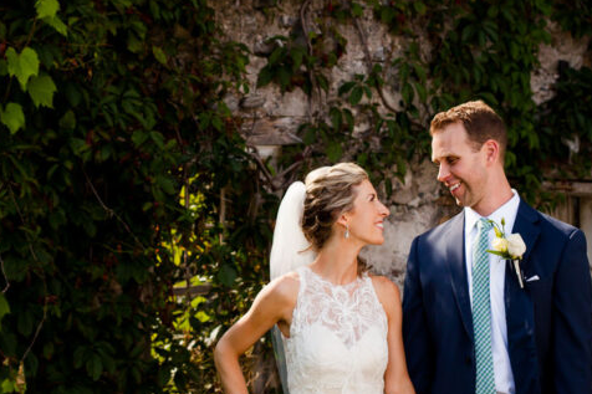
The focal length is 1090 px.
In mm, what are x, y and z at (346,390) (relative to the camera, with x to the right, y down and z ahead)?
(165, 641, 3636)

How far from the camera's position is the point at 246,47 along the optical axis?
17.3 ft

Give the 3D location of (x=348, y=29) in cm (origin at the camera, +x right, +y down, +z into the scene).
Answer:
(27, -87, 569)

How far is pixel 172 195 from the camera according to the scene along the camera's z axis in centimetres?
486

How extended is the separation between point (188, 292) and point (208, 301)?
0.12 m

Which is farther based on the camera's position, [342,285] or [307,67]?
[307,67]

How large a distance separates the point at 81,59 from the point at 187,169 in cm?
77

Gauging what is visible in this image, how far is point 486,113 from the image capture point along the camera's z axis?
3.67 meters

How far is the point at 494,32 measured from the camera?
597 cm

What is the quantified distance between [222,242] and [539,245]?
1.96 m

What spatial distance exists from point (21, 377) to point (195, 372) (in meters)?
0.93

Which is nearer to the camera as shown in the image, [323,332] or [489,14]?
[323,332]

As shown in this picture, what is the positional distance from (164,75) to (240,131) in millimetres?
557

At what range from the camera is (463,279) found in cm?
368

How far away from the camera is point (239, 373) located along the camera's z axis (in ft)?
12.1

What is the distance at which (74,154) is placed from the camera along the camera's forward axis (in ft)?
14.9

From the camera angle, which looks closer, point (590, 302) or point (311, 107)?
point (590, 302)

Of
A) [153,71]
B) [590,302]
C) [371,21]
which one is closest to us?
[590,302]

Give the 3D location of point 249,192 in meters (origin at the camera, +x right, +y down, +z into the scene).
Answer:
(-0.22, -0.02, 5.23)

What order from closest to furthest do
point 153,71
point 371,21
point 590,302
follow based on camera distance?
point 590,302
point 153,71
point 371,21

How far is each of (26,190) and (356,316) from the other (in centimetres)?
154

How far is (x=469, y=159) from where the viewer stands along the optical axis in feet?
12.1

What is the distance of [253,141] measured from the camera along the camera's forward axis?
5342mm
